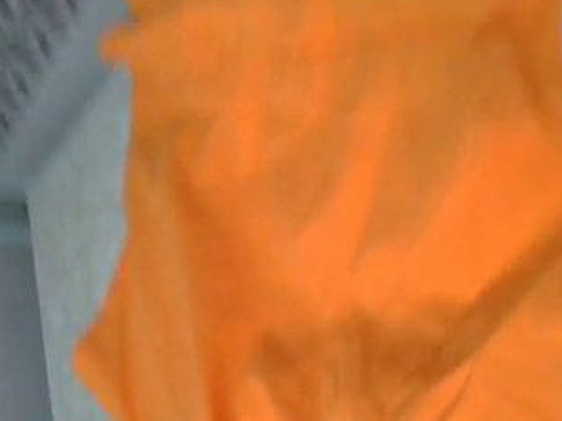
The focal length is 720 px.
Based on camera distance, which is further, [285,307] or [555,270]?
[285,307]

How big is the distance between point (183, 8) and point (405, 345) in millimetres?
250

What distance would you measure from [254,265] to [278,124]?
0.07m

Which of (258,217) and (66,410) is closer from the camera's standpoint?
(258,217)

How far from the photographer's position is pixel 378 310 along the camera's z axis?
0.29 m

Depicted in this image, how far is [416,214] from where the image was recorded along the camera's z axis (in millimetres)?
271

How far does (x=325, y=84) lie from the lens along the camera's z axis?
0.34 m

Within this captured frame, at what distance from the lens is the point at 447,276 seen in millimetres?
262

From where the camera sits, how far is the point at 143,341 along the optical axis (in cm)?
44.9

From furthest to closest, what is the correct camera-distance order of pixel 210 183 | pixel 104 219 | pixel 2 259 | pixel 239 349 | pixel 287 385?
1. pixel 2 259
2. pixel 104 219
3. pixel 210 183
4. pixel 239 349
5. pixel 287 385

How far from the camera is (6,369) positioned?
747mm

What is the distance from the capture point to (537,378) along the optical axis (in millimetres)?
200

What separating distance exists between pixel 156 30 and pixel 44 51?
0.17 metres

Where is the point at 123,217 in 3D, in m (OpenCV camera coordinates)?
(-0.124, 0.007, 0.564)

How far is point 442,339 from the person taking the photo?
0.850 ft

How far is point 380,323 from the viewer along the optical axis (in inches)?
11.35

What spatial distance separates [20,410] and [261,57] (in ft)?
1.74

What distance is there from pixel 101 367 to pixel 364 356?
26.3 centimetres

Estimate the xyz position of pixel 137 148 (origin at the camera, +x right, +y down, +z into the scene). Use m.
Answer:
(-0.100, -0.042, 0.508)

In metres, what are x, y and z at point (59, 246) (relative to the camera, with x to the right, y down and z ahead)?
(-0.211, 0.035, 0.678)

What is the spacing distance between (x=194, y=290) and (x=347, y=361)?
0.430 feet

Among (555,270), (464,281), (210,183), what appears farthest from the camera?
(210,183)

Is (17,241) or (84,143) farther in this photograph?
(17,241)
